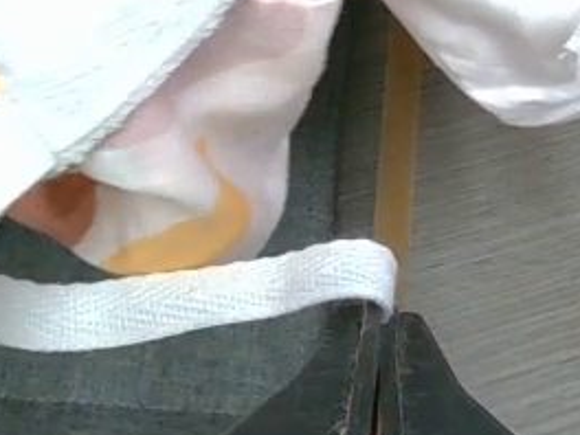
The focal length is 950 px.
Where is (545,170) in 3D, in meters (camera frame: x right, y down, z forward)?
(0.096, -0.018, 0.348)

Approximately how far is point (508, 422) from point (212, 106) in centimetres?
23.1

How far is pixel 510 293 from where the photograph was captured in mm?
334

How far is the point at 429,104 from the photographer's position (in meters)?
0.36

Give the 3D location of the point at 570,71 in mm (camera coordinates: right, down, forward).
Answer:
(43, -22, 142)

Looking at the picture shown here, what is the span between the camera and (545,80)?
0.14 m

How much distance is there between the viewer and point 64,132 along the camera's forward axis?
110 mm

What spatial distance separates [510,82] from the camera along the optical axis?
14.8cm

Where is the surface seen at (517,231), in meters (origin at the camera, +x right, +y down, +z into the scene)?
(0.084, 0.005, 0.341)

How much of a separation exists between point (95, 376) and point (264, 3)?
0.17 metres

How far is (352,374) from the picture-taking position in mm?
111

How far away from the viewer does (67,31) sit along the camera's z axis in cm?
10.7

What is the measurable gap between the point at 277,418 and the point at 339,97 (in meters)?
0.20

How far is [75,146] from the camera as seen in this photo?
11.1 centimetres

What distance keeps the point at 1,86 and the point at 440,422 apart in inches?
2.38

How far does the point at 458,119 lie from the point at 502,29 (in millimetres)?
223

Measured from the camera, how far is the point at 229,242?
0.451ft
